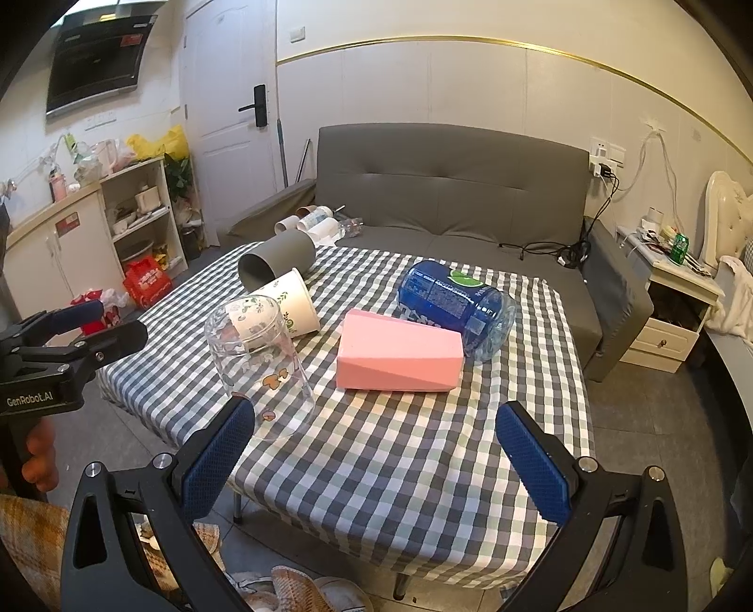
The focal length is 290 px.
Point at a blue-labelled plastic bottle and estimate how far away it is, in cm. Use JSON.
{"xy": [435, 294], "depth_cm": 27.0}
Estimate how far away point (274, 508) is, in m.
0.17
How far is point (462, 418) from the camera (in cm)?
21.8
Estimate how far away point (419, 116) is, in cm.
99.2
